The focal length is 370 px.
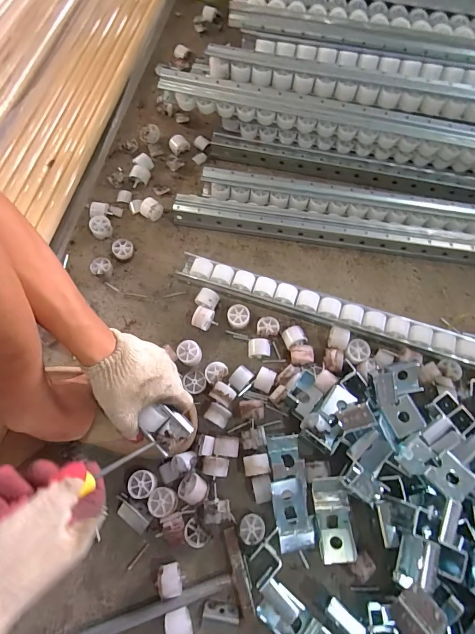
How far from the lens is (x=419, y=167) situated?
2.280ft

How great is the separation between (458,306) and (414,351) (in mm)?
139

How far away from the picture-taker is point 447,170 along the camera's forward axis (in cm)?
68.5

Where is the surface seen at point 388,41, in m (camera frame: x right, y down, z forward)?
(0.258, -0.472, 0.632)

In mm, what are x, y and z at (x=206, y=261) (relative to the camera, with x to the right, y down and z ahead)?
(-52, -92, 614)

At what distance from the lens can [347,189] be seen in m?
0.666

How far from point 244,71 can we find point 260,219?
24.9cm

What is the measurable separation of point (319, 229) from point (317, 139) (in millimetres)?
181

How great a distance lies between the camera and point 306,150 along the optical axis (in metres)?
0.707

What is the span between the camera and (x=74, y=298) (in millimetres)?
385

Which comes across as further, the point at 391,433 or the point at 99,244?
the point at 99,244

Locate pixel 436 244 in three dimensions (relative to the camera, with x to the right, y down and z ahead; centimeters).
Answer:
(34.0, -12.3, 63.1)

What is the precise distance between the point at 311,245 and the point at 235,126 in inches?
10.52

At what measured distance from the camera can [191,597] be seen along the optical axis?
459 millimetres

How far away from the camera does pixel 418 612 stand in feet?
1.350

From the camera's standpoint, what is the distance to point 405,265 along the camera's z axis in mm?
658

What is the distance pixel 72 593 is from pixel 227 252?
1.760 ft

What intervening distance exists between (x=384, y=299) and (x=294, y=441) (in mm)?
285

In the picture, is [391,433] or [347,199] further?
[347,199]

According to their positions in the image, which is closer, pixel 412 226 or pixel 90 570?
pixel 90 570

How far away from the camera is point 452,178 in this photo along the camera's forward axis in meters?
0.685
